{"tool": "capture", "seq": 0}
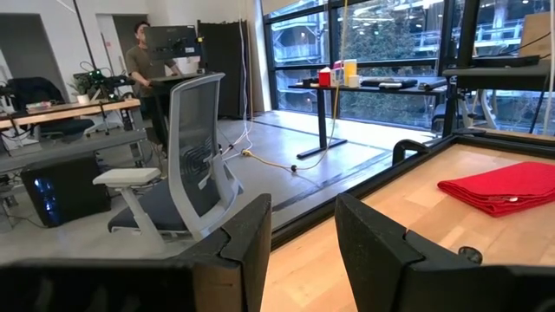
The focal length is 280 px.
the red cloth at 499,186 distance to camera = 1.5 ft
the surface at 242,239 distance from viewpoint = 0.2 ft
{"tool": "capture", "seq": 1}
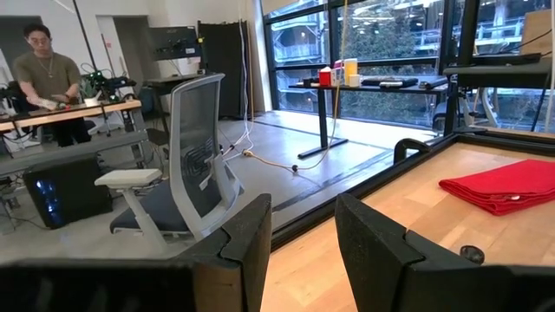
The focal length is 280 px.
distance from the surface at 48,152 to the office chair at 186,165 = 5.8 ft
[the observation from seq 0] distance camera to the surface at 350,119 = 12.9 ft
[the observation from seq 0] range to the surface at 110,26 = 15.0 ft
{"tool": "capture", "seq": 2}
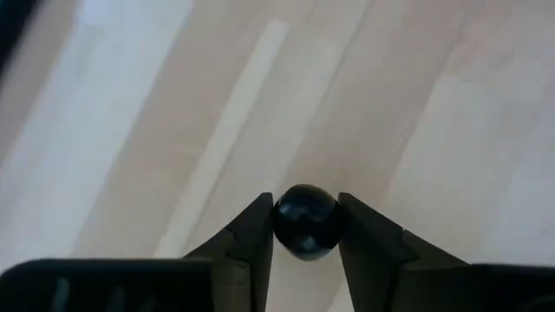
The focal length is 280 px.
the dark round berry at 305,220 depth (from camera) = 0.3 ft
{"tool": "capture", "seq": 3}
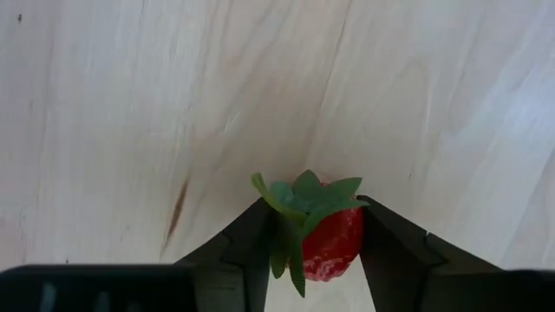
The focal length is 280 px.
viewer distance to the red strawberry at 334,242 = 0.3 ft
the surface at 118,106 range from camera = 0.3 ft
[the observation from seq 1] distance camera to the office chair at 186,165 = 3.8 ft
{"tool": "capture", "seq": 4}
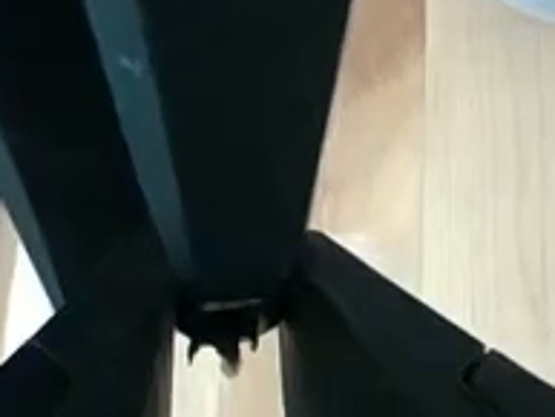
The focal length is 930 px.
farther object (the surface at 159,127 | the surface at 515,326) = The surface at 515,326
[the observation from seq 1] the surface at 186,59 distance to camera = 10.3 ft
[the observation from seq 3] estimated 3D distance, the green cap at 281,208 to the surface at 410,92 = 0.2 ft
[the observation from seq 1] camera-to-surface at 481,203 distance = 1.4 ft
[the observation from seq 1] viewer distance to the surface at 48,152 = 7.2 ft
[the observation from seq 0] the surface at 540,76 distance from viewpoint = 2.7 ft
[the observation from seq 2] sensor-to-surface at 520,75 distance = 0.4 ft
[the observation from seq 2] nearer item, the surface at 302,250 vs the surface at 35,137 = The surface at 302,250
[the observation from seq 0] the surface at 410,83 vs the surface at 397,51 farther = The surface at 397,51
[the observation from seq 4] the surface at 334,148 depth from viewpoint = 1.3 ft
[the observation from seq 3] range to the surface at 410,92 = 0.3 ft
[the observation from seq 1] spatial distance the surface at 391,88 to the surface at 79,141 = 9.1 ft
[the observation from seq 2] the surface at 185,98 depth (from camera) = 0.5 ft
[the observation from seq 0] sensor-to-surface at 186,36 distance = 9.4 ft
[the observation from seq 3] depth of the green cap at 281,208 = 0.3 ft
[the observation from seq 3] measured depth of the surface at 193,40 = 0.3 ft
